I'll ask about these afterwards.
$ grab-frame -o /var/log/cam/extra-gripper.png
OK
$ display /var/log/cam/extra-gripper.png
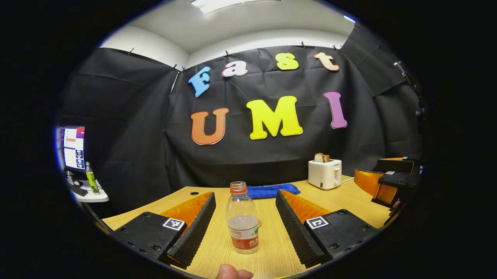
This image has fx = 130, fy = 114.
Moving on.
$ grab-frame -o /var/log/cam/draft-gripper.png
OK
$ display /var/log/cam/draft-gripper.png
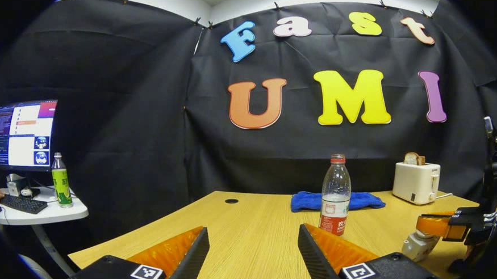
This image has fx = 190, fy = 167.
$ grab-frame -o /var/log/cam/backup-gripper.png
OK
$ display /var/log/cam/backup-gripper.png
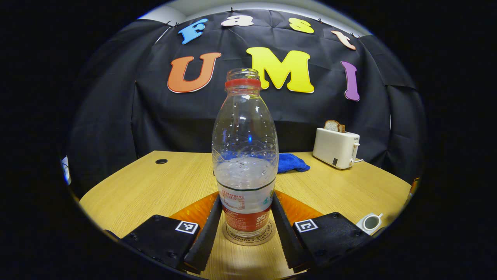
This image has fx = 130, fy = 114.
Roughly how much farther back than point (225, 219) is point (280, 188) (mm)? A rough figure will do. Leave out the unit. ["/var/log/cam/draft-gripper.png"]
284
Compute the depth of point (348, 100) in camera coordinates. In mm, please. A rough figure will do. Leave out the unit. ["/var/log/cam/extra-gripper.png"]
623
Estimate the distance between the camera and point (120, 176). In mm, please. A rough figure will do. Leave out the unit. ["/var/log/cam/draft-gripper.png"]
659
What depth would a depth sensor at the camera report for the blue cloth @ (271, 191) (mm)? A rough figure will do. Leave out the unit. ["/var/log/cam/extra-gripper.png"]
553
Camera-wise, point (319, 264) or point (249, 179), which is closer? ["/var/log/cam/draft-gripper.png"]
point (319, 264)
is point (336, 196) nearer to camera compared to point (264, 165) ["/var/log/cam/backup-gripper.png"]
no
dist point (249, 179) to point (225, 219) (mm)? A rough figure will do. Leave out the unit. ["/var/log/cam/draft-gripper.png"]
333
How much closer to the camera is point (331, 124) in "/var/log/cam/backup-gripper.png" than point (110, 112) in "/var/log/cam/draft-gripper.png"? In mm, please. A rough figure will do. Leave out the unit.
200
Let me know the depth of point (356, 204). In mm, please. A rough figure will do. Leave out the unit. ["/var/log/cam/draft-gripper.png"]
477
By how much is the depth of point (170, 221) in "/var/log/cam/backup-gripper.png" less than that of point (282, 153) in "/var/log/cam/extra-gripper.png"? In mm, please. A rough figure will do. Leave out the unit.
675
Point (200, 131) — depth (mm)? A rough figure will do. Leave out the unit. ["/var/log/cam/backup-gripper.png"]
529
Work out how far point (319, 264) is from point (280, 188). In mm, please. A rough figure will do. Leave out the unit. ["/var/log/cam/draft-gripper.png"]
707
